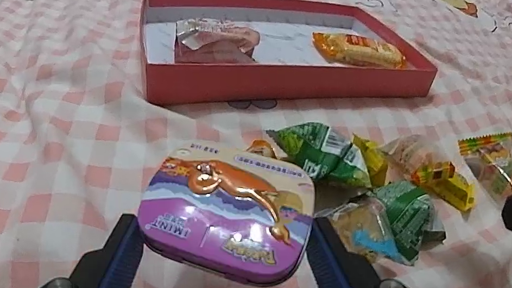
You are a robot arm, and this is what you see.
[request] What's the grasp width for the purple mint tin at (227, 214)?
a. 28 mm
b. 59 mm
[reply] b
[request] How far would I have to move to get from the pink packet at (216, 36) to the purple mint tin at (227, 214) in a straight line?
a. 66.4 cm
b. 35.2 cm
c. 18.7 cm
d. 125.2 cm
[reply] c
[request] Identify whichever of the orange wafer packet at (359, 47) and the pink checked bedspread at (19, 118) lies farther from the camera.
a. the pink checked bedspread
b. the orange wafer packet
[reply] b
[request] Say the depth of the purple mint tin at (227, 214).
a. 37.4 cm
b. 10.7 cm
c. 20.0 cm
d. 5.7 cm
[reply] b
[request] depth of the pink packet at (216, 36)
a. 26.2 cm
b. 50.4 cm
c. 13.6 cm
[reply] a
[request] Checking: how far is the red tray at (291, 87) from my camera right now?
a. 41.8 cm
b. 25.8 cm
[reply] b
